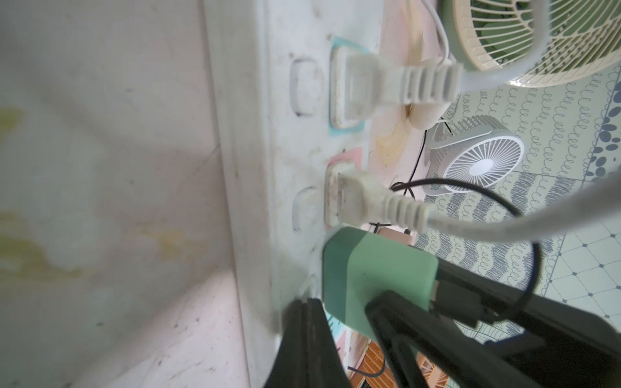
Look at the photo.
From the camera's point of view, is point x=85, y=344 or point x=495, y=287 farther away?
point x=495, y=287
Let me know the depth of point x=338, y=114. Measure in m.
0.080 meters
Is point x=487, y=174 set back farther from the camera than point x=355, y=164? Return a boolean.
true
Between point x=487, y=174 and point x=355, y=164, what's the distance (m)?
0.427 meters
